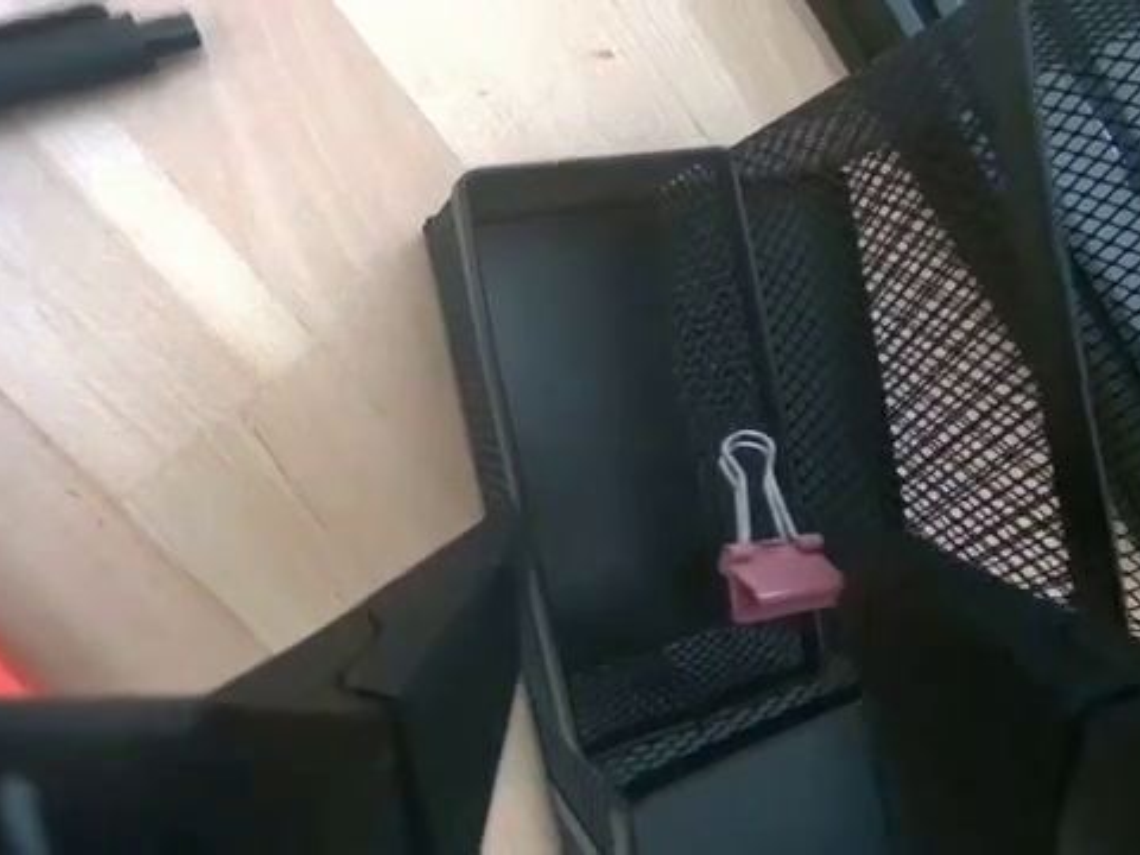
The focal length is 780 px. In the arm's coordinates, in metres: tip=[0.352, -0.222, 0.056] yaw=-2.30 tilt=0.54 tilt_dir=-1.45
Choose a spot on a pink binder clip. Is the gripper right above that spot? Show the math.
Pink binder clip: at (777, 571)
Going straight down, the gripper lands at: (668, 555)
Error right in the image ≈ 0.008 m
Error up in the image ≈ 0.000 m
Image right, in the arm's axes = (cos(yaw), sin(yaw)) = (cos(-2.30), sin(-2.30)) = (-0.666, -0.746)
Image up, in the arm's axes = (-sin(yaw), cos(yaw)) = (0.746, -0.666)
Move = error right × image right + error up × image up = 0.008 × (-0.666, -0.746) + 0.000 × (0.746, -0.666) = (-0.005, -0.006) m
Goal = tip + move = (0.352, -0.222) + (-0.005, -0.006) = (0.347, -0.228) m
Length of the move = √((-0.005)² + (-0.006)²) = 0.008 m
Lined up (within 0.02 m)? 0.008 < 0.02, so yes
